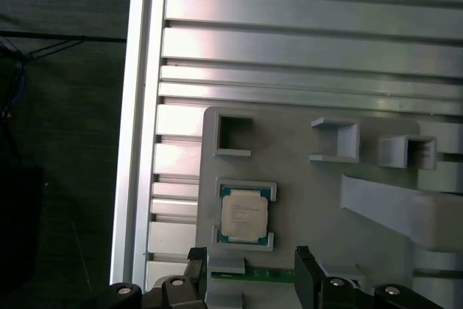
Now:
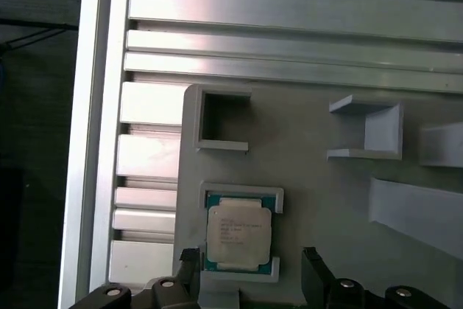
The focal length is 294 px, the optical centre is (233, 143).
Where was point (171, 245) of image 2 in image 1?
[194, 226]
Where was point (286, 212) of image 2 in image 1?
[278, 200]
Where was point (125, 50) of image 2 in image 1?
[159, 81]
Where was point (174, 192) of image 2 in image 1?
[197, 186]
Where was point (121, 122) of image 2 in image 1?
[157, 134]
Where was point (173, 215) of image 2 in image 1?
[196, 203]
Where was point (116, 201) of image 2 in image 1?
[153, 193]
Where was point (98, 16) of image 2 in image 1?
[139, 55]
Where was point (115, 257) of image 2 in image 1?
[152, 234]
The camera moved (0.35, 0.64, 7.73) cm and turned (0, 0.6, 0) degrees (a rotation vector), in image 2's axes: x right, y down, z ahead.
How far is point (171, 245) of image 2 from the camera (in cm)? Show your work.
Match in image 1: (194, 226)
Lens distortion: small
With the camera's turn undone = (194, 226) rotated by (0, -0.6, 0) degrees = (191, 226)
Parallax in x = 191 - 171 = 20 px
Pixels from centre = 191 - 233 = -42 px
Depth = (focal length * move right - pixels from centre * move ahead) / parallax = (294 * 0.35 - (-42) * 7.73) / 20 = (102.9 - (-324.66)) / 20 = 427.56 / 20 = 21.4 cm
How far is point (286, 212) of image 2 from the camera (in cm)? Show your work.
Match in image 1: (278, 200)
Lens distortion: small
With the camera's turn undone = (278, 200) rotated by (0, -0.6, 0) degrees = (275, 200)
Parallax in y = 200 - 212 = -12 px
Pixels from centre = 200 - 143 = 57 px
Depth = (focal length * move down - pixels from centre * move ahead) / parallax = (294 * 0.64 - 57 * 7.73) / (-12) = (188.16 - 440.61) / (-12) = -252.45 / (-12) = 21.0 cm
